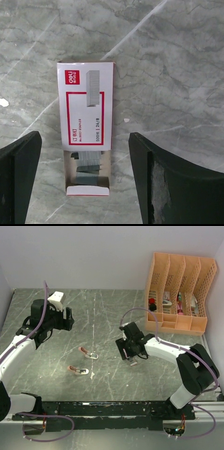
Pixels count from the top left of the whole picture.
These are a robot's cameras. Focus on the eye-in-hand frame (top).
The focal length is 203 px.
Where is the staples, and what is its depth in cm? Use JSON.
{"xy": [87, 163], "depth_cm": 17.2}
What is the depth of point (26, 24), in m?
0.138
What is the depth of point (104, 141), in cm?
15.6
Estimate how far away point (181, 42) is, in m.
0.142
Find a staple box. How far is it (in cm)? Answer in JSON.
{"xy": [86, 105], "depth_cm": 14.5}
